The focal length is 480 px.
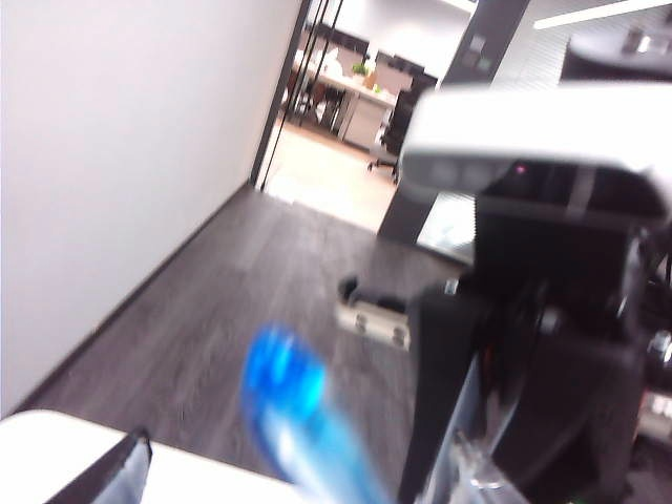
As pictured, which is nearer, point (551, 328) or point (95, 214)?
point (551, 328)

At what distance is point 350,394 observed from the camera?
1759 millimetres

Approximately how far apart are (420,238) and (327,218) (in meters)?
0.697

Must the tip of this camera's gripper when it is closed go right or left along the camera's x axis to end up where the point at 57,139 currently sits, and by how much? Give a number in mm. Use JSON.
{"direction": "left", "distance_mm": 587}

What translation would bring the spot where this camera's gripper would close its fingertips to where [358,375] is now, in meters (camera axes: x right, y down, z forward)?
(0.063, 0.444, 1.783)

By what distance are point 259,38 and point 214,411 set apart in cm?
157.4

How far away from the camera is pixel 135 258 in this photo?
1.649 m

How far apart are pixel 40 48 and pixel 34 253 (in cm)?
44.0

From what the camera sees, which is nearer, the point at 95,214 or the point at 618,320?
the point at 618,320

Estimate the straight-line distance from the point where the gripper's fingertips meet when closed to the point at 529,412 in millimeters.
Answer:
81

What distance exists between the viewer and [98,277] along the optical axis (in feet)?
4.626

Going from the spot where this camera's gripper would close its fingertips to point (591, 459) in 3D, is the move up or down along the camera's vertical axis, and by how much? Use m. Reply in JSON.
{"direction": "down", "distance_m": 0.030}

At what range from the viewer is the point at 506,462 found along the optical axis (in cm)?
13.6

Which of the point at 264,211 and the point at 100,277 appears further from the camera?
the point at 264,211

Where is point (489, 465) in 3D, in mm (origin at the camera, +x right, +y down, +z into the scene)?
(26, 37, 84)

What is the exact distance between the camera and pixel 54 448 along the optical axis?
53.0cm

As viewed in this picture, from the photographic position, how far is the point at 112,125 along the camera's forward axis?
3.889 ft

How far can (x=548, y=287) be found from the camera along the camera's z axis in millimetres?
173

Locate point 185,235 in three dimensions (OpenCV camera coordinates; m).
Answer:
(-0.706, -0.078, 2.111)

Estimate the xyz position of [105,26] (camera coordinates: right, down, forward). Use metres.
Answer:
(-0.511, -0.484, 1.021)

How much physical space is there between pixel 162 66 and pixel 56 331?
0.775 m

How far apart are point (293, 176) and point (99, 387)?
248.2 centimetres

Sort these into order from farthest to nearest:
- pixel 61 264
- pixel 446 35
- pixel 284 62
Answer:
pixel 446 35 → pixel 284 62 → pixel 61 264

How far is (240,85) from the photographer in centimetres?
210.1

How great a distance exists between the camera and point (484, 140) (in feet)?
0.409

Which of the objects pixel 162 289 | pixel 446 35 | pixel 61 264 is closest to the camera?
pixel 61 264

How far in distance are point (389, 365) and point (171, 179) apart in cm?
113.3
